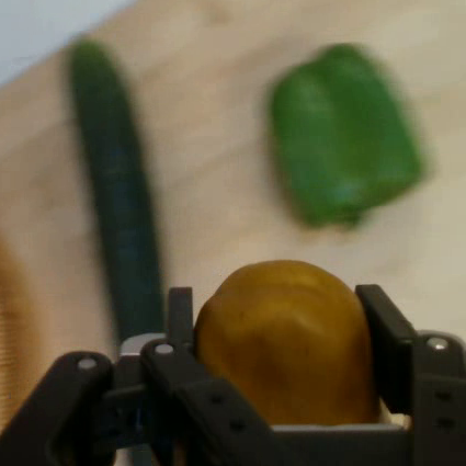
Side to side, the width of the green bell pepper seen at (x=343, y=150) is about 0.06 meters.
The depth of the wooden cutting board seen at (x=227, y=161) is 0.40 meters.
